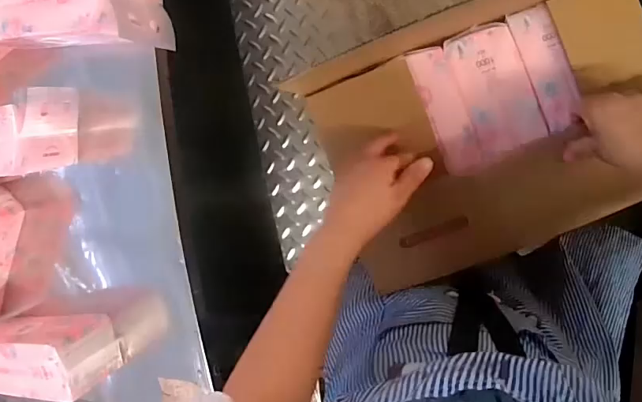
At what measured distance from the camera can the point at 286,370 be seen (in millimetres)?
371

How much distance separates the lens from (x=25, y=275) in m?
0.727

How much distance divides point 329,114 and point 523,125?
0.750ft

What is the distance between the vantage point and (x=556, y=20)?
0.485 metres

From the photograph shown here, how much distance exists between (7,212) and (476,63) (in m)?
0.674

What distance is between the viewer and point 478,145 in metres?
0.546

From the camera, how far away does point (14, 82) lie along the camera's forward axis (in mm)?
706

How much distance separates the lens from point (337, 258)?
41.8 cm

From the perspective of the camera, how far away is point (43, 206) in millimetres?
705

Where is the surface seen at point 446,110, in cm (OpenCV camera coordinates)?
(14.6, -10.5, 54.8)

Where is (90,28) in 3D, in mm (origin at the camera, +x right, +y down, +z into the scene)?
(-242, -179, 446)

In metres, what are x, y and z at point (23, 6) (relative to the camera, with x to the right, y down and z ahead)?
(-0.345, -0.224, 0.454)

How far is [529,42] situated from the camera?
50.8cm

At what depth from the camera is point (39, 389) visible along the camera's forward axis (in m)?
0.557
